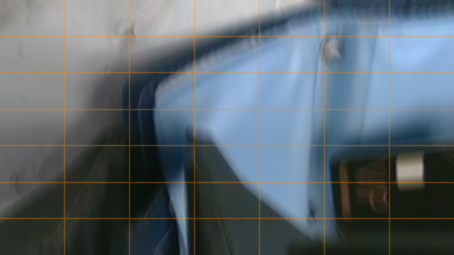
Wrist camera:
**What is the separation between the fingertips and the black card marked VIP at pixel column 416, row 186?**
~0.098 m

